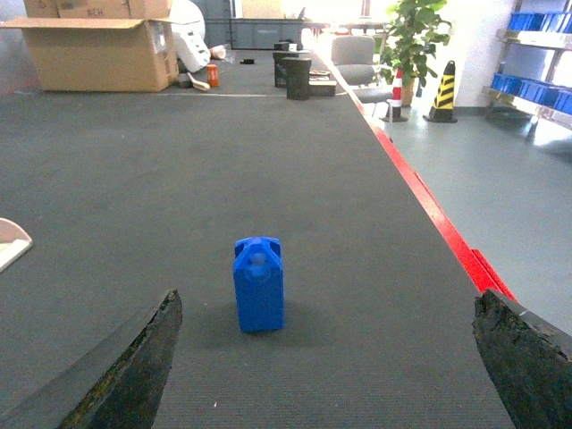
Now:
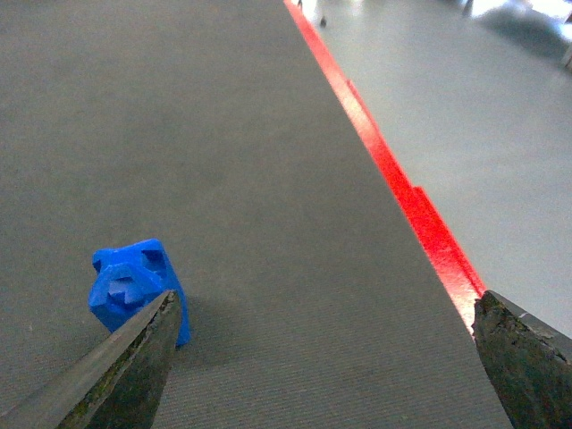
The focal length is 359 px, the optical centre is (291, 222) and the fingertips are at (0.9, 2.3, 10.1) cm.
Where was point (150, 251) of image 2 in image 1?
[274, 243]
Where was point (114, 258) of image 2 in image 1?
[253, 242]
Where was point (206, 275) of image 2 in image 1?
[297, 287]
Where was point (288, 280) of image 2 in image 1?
[363, 298]
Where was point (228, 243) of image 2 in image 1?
[315, 269]
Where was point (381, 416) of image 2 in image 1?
[440, 402]
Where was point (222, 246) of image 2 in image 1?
[310, 270]
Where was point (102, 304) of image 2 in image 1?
[242, 269]
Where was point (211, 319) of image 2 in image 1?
[300, 316]
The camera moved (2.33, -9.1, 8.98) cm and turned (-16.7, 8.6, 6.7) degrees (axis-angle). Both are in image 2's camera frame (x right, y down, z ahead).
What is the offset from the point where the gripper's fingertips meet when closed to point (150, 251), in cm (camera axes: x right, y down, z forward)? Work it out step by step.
Match in image 1: (274, 243)
Lens distortion: small
With the camera's turn undone = (274, 243) rotated by (16.7, -8.6, -6.7) degrees = (214, 141)
Disparity in y = 141 - 251 = -110 px
Pixels from centre = 141 - 222 = -81 px
Depth = (focal length * move down - pixels from centre * move ahead) / disparity = (359 * (-9.1) - (-81) * 8.98) / (-110) = (-3266.9 - (-727.38)) / (-110) = -2539.52 / (-110) = 23.1 cm
Right of the camera = (x - centre x) * depth / focal length = (150 - 291) * 23.1 / 359 = -9.1 cm
Down from the camera = (y - centre y) * depth / focal length = (251 - 222) * 23.1 / 359 = 1.9 cm
Offset = (right, down, depth) - fingertips = (-9.1, 1.9, 23.1) - (0.9, 2.3, 10.1) = (-10.0, -0.4, 13.0) cm
Between the fingers? no
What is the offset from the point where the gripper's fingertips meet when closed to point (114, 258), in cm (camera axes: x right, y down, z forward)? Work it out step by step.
Match in image 1: (253, 242)
Lens distortion: small
With the camera's turn undone = (253, 242) rotated by (16.7, -8.6, -6.7) degrees = (192, 143)
Disparity in y = 143 - 258 = -115 px
Pixels from centre = 143 - 222 = -79 px
Depth = (focal length * move down - pixels from centre * move ahead) / disparity = (359 * (-9.1) - (-79) * 8.98) / (-115) = (-3266.9 - (-709.42)) / (-115) = -2557.48 / (-115) = 22.2 cm
Right of the camera = (x - centre x) * depth / focal length = (114 - 291) * 22.2 / 359 = -10.9 cm
Down from the camera = (y - centre y) * depth / focal length = (258 - 222) * 22.2 / 359 = 2.2 cm
Offset = (right, down, depth) - fingertips = (-10.9, 2.2, 22.2) - (0.9, 2.3, 10.1) = (-11.8, -0.1, 12.1) cm
Between the fingers? no
